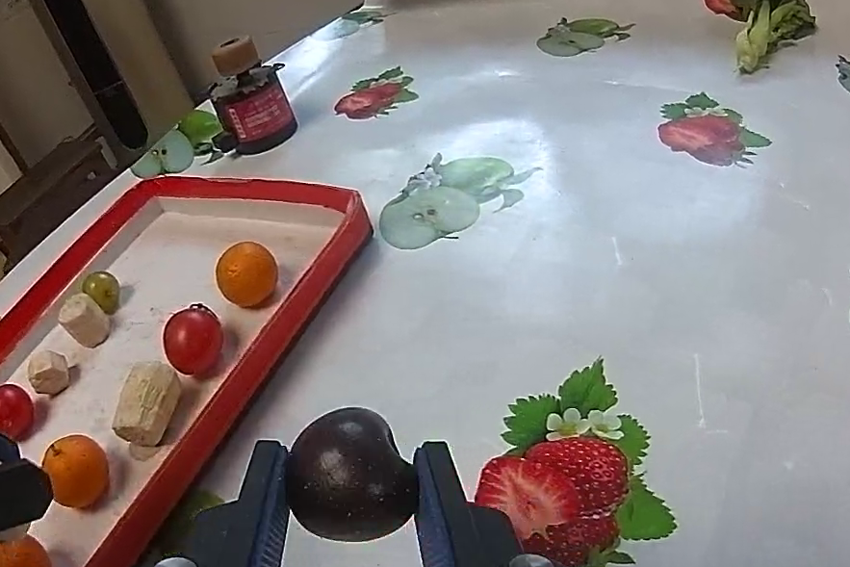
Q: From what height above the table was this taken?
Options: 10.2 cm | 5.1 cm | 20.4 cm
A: 20.4 cm
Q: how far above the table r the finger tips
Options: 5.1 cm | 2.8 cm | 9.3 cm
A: 9.3 cm
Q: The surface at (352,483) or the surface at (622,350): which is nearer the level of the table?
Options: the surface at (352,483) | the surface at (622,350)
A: the surface at (622,350)
